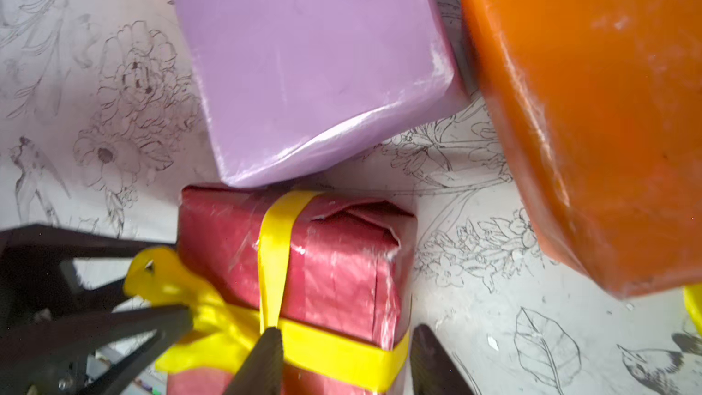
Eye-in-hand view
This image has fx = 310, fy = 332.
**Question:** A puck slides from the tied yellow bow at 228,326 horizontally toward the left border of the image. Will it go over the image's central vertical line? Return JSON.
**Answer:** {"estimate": "no"}

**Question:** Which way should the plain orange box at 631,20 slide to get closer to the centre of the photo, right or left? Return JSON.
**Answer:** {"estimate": "left"}

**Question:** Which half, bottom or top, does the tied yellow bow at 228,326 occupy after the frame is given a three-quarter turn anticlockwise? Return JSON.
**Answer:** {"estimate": "top"}

